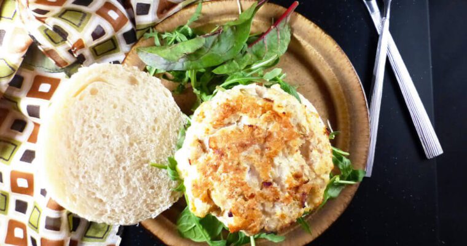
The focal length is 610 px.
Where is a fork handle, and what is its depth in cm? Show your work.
Position in the image: (377, 92)
Edge pixels: (367, 176), (384, 17)
Span in the image = √((384 - 367)² + (176 - 17)²) = 160 px
True span ≈ 12.3 cm
Distance from the camera = focal length × true span / span in the image = 610 × 12.3 / 160 = 46.9 cm
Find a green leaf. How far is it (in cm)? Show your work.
Position in the image: (202, 47)
Edge pixels: (148, 64), (249, 31)
Span in the image = √((249 - 148)² + (64 - 31)²) = 106 px
True span ≈ 7.0 cm
Distance from the camera = focal length × true span / span in the image = 610 × 7.0 / 106 = 40.3 cm
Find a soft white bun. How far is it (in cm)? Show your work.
Position in the image: (110, 144)
Edge pixels: (109, 223), (112, 64)
Span in the image = √((112 - 109)² + (223 - 64)²) = 159 px
True span ≈ 10.3 cm
Distance from the camera = focal length × true span / span in the image = 610 × 10.3 / 159 = 39.5 cm
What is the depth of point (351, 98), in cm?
43.7
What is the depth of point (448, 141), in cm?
49.8
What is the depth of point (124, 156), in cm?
39.1
